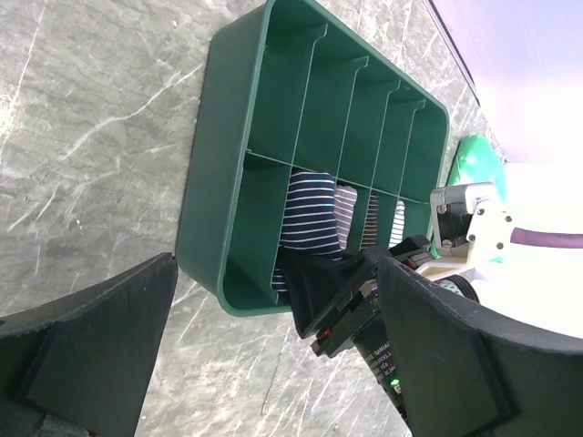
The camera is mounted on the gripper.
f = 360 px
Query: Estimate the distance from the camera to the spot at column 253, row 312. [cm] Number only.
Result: 27.0
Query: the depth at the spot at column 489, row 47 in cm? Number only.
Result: 60.7
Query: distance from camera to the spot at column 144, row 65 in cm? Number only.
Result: 26.4
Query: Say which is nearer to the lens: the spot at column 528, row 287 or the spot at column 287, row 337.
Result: spot at column 287, row 337
